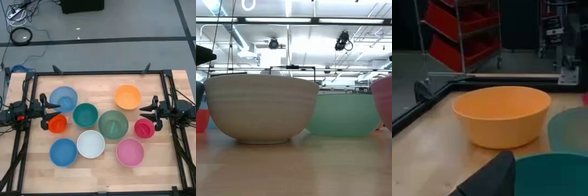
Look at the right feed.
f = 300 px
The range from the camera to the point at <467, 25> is 3.285 m.
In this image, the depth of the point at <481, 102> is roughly 0.594 m.
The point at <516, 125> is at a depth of 0.463 m.
